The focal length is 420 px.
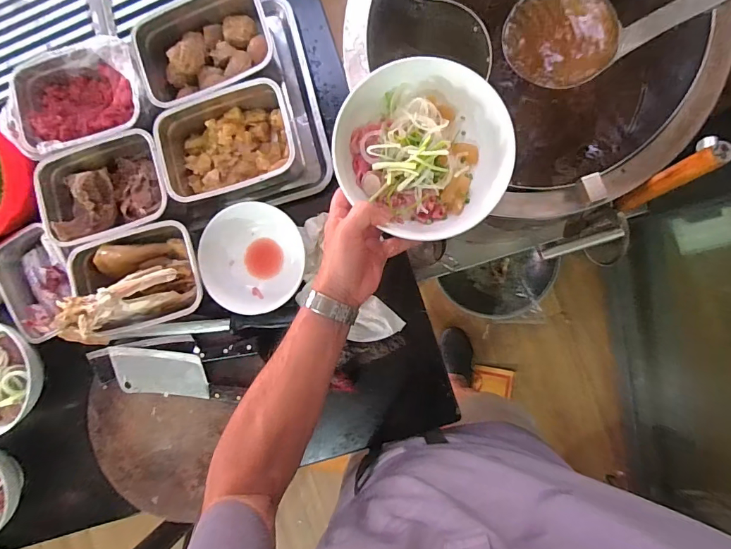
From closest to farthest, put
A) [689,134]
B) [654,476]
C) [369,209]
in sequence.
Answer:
[369,209]
[689,134]
[654,476]

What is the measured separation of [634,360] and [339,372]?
1029 millimetres

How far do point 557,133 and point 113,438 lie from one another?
3.003 ft

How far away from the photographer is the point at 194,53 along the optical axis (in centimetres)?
67.1

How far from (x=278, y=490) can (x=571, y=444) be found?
1.21 m

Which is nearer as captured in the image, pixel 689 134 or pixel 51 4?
pixel 689 134

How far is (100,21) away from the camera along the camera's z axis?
155.9 cm

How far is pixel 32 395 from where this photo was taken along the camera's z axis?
722 mm

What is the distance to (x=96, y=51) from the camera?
2.125 ft

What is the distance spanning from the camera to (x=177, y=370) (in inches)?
27.46

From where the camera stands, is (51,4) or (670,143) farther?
(51,4)

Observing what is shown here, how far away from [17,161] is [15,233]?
0.13 m

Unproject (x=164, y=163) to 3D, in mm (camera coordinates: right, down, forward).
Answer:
(-310, -172, 663)

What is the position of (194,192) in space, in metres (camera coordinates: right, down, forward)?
(-0.274, -0.132, 0.687)

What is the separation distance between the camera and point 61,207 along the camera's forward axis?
2.294ft

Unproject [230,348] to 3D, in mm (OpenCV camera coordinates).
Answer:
(-210, 117, 667)

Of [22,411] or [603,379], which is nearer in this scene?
[22,411]

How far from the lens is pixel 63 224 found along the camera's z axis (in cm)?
69.9

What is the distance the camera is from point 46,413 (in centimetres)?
82.5

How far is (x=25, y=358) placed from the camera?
0.69 metres

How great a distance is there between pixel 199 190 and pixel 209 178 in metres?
0.02

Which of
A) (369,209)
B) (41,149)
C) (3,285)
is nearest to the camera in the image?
(369,209)

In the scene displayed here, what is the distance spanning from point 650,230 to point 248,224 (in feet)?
3.84
